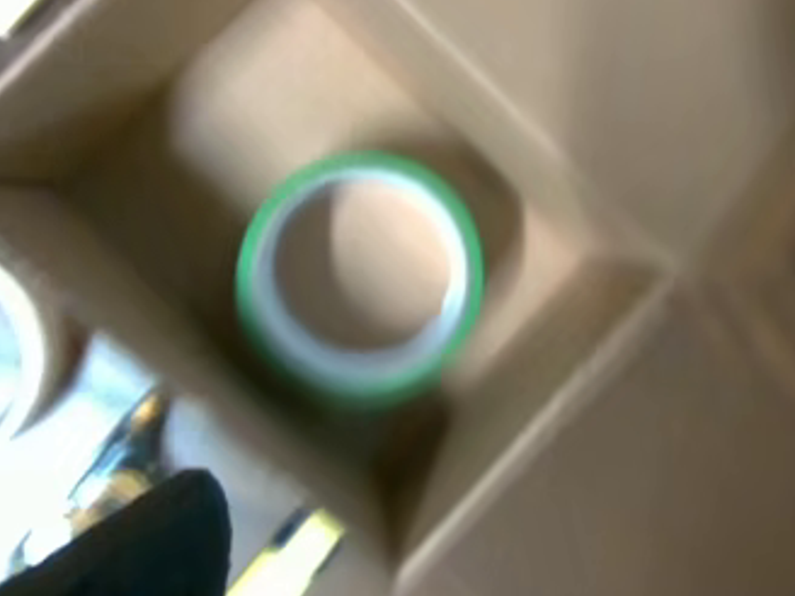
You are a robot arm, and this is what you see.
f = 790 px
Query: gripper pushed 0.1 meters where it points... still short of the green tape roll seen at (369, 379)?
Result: yes
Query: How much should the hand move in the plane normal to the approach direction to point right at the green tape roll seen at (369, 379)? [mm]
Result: The gripper should go 57 millimeters left and 106 millimeters down.
